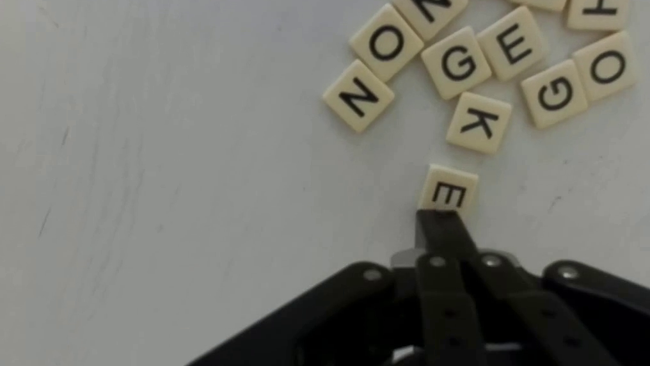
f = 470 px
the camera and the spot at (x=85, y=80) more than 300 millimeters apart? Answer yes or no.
no
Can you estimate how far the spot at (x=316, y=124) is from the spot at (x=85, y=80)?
84 millimeters
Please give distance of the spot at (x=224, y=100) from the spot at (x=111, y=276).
89 millimeters
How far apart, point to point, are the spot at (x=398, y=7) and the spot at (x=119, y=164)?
117 millimeters
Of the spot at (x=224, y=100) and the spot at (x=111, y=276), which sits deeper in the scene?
the spot at (x=111, y=276)
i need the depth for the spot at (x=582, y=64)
156 millimeters
